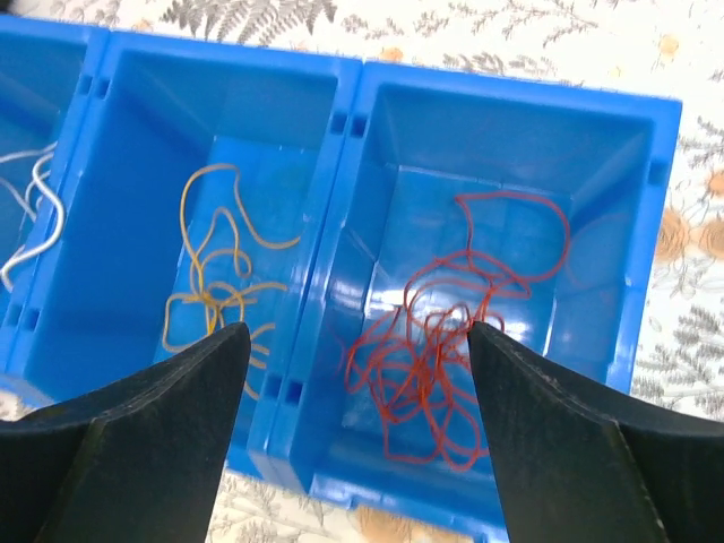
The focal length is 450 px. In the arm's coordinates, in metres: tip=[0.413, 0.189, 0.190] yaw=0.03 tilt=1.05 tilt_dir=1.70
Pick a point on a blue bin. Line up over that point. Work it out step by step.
Blue bin: at (433, 136)
Spot straight below the gripper: (400, 343)
Gap right in the picture: about 0.027 m
Gap up in the picture: about 0.122 m
Picture right, in the arm's axes = (cos(yaw), sin(yaw)) = (cos(0.03), sin(0.03)) = (1.000, 0.030)
Picture up, in the arm's axes = (-sin(yaw), cos(yaw)) = (-0.030, 1.000)
Move = gap right * picture right + gap up * picture up = 0.027 * (1.000, 0.030) + 0.122 * (-0.030, 1.000) = (0.023, 0.123) m
Goal = tip + move = (0.413, 0.189) + (0.023, 0.123) = (0.436, 0.312) m
Length of the move = sqrt(0.023^2 + 0.123^2) = 0.125 m
Lined up before the move (within 0.02 m)? 0.125 >= 0.02, so no
